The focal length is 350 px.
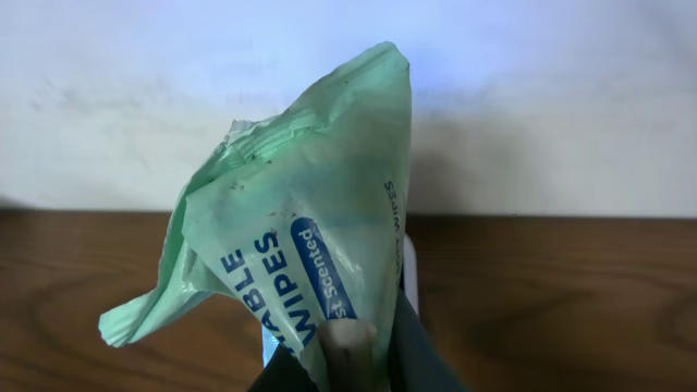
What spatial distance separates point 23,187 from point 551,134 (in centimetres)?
44.8

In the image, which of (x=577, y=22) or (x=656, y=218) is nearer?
(x=577, y=22)

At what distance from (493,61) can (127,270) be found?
1.138ft

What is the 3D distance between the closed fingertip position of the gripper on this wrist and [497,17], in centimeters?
14.9

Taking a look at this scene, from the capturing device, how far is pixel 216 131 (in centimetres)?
23.7

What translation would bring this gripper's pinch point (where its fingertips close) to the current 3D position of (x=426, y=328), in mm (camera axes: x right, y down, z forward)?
(64, 70, 181)

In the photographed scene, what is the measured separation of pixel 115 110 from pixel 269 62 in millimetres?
116

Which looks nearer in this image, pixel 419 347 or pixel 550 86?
pixel 419 347

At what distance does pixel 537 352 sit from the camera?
258 millimetres

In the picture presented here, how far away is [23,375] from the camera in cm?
28.8

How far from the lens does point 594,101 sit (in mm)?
193

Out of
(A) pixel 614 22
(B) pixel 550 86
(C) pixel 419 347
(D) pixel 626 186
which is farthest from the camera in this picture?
(D) pixel 626 186

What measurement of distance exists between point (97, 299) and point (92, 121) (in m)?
0.173

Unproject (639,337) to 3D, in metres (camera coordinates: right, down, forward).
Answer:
(0.217, 0.105, 0.258)

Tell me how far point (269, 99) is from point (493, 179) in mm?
169

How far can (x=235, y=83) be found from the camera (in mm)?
202

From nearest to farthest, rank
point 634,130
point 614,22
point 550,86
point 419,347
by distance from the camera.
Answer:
point 419,347, point 614,22, point 550,86, point 634,130

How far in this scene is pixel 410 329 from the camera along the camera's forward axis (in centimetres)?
7.0

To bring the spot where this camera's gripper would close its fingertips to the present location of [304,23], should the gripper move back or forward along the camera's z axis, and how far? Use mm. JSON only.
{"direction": "forward", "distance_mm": 75}

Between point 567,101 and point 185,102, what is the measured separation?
8.81 inches

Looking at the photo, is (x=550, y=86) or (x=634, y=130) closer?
(x=550, y=86)

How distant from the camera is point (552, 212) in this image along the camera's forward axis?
11.68 inches

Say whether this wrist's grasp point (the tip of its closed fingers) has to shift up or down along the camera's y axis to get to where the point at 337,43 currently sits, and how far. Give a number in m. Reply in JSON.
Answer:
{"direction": "up", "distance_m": 0.111}

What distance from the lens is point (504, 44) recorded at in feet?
0.556

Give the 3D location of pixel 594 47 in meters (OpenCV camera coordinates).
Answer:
(0.119, -0.070, 0.167)

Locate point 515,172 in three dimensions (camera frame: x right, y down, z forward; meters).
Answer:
(0.121, -0.016, 0.251)

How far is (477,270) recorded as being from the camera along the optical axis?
0.297m
